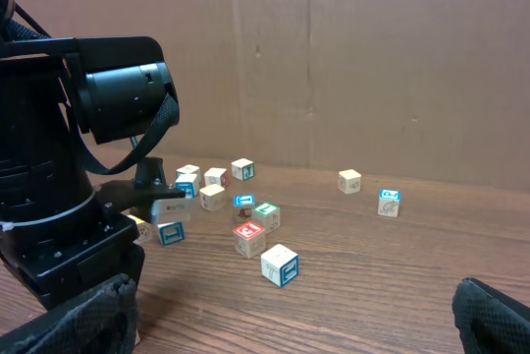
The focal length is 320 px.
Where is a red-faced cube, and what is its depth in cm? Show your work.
Location: (249, 234)
Endpoints: (248, 222), (251, 257)
Apparent size = √((251 - 248)² + (257 - 222)²) = 35 px
Physical size ≈ 4.3 cm
Distance = focal length · physical size / apparent size = 320 · 4.3 / 35 = 39.3 cm
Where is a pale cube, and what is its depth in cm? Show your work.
Location: (267, 211)
Endpoints: (257, 205), (279, 225)
Apparent size = √((279 - 257)² + (225 - 205)²) = 30 px
Physical size ≈ 4.3 cm
Distance = focal length · physical size / apparent size = 320 · 4.3 / 30 = 45.9 cm
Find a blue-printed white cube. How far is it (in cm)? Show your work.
Location: (280, 260)
Endpoints: (269, 249), (291, 281)
Apparent size = √((291 - 269)² + (281 - 249)²) = 39 px
Physical size ≈ 4.3 cm
Distance = focal length · physical size / apparent size = 320 · 4.3 / 39 = 35.3 cm
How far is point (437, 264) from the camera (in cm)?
38.5
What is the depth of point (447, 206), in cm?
51.1
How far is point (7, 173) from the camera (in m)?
0.186
